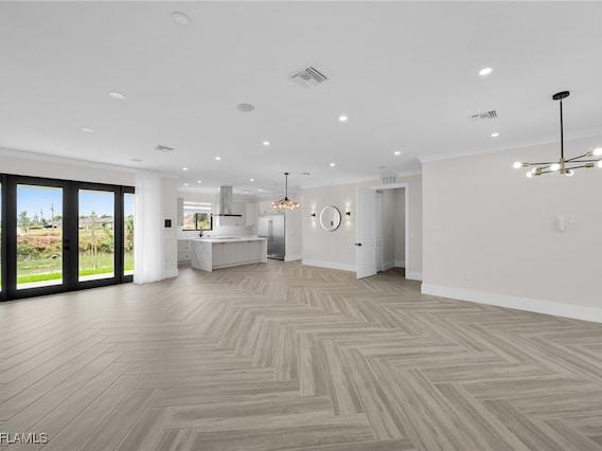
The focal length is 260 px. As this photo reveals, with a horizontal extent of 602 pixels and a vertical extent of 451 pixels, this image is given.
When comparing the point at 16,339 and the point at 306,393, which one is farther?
the point at 16,339

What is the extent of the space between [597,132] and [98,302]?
8533 mm

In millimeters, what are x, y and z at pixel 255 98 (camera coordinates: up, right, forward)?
(1369, -477, 2843)

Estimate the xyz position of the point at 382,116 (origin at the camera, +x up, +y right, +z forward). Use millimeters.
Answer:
(1380, 1038, 3259)

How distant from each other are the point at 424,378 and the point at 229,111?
3548mm

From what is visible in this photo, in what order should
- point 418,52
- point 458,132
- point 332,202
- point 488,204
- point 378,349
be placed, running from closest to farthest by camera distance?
point 418,52 → point 378,349 → point 458,132 → point 488,204 → point 332,202

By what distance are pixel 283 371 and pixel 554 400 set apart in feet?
7.55

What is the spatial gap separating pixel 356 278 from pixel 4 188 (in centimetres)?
733

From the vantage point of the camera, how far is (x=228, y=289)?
5.78 meters

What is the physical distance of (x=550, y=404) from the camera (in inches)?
77.5

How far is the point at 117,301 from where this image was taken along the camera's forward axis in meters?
5.01

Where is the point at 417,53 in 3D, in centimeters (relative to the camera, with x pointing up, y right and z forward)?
(137, 93, 202)

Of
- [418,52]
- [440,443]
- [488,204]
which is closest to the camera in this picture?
[440,443]

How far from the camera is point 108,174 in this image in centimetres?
622

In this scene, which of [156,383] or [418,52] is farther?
[156,383]

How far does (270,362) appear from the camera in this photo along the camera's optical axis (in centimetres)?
274

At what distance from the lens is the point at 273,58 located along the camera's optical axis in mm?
2148

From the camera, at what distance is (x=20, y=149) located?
498 cm

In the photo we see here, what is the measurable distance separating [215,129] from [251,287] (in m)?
3.51

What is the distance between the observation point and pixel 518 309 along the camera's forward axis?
164 inches

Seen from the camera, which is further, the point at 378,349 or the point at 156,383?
the point at 378,349

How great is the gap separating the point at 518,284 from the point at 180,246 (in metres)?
9.67

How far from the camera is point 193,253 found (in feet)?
28.9
